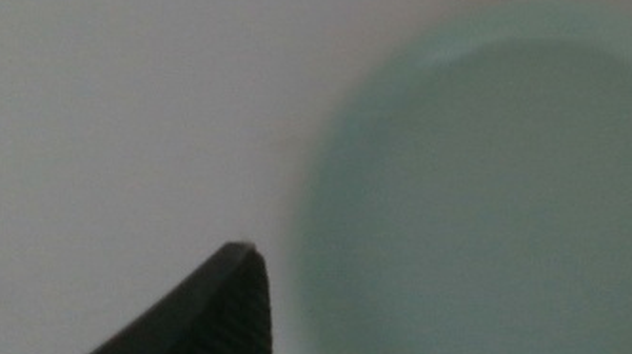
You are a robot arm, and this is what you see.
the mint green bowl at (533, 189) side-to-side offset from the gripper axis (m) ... right by 0.032
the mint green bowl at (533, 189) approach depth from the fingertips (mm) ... 220
